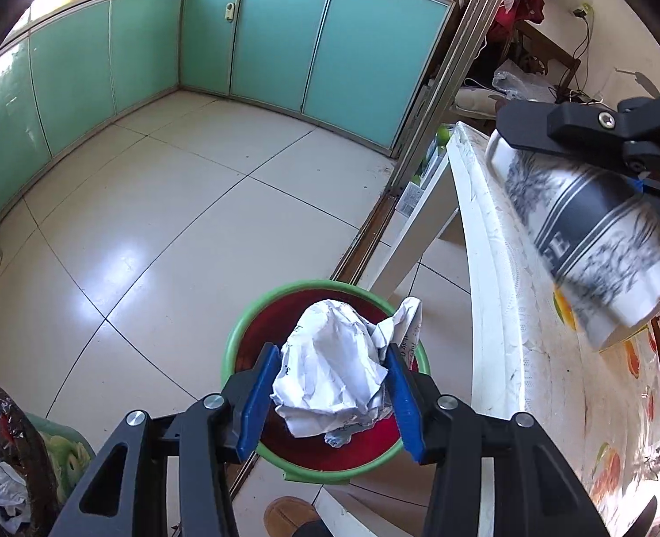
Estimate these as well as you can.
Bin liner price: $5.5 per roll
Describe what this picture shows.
A gripper with blue-tipped fingers holds crumpled white paper over a red bin with a green rim on a tiled floor, beside a white table and green panels.
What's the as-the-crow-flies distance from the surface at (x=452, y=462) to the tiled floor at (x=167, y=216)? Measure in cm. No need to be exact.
81 cm
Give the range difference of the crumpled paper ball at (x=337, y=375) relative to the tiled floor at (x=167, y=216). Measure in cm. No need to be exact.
-57 cm
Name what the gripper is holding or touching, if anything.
crumpled white paper
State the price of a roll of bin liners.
$5.5 per roll
